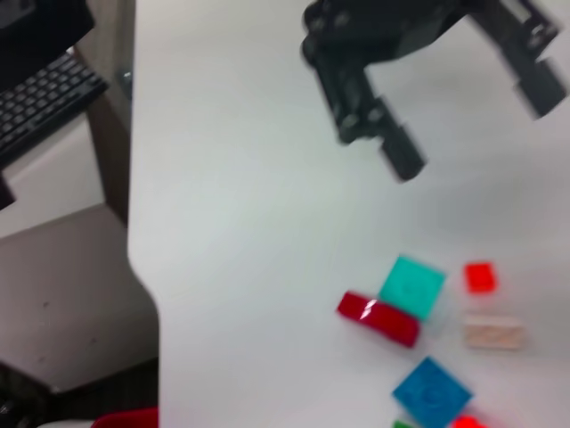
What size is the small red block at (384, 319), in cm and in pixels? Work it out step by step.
True span: about 4.9 cm
Opposite edges: (343, 298), (418, 336)
Apparent span = sqrt((418 - 343)^2 + (336 - 298)^2) = 84 px
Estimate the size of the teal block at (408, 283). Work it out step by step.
True span: about 3.1 cm
Opposite edges: (389, 274), (436, 298)
Apparent span = sqrt((436 - 389)^2 + (298 - 274)^2) = 53 px
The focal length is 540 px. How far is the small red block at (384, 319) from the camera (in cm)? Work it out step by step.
Distance = focal length * true span / apparent span = 540 * 4.9 / 84 = 31.5 cm
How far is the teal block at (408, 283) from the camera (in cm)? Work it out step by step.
Distance = focal length * true span / apparent span = 540 * 3.1 / 53 = 31.6 cm
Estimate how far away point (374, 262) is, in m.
0.354
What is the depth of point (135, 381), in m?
1.104
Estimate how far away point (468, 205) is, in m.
0.365
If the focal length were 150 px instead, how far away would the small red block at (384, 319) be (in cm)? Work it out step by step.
Distance = focal length * true span / apparent span = 150 * 4.9 / 84 = 8.8 cm
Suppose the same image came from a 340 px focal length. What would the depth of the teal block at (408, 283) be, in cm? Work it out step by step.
Distance = focal length * true span / apparent span = 340 * 3.1 / 53 = 19.9 cm
